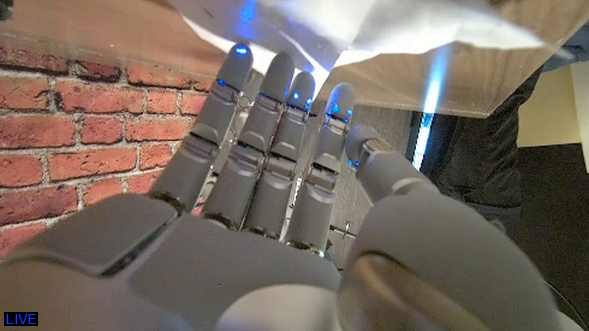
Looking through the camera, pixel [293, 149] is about 4.9 inches away.
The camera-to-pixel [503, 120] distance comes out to 44.5 inches.
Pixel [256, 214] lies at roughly 4.2 inches from the camera.
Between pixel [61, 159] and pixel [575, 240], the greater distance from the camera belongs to pixel [575, 240].
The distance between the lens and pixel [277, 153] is 4.7 inches.
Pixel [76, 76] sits 22.0 inches from the camera.
